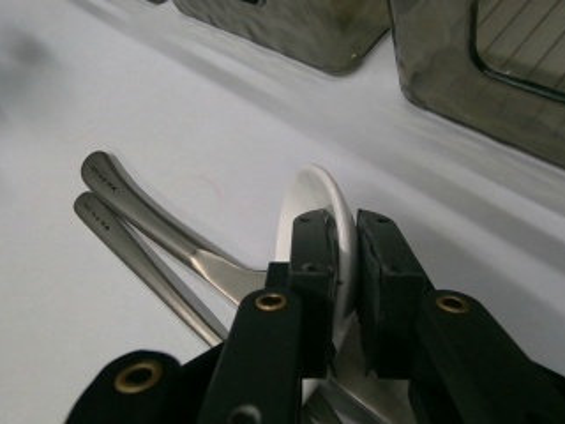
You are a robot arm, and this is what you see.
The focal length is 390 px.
Which one's nearer, the spot at (115,333) or the spot at (60,43)?

The spot at (115,333) is nearer.

When you look at this picture and think about how far things are from the camera, which would you say is nearer, the spot at (514,195) or the spot at (384,129)?

The spot at (514,195) is closer to the camera.

What's the range from the camera to the spot at (256,85)? (Unit: inches) A rough figure will do.

Roughly 8 inches from the viewpoint.

Quick one: depth of the spot at (426,108)? (Unit: inches) A rough figure will do.

That's 6 inches.

Is the spot at (161,234) nearer than 10 inches to the camera or not? Write 1 for yes and 0 for no.

1

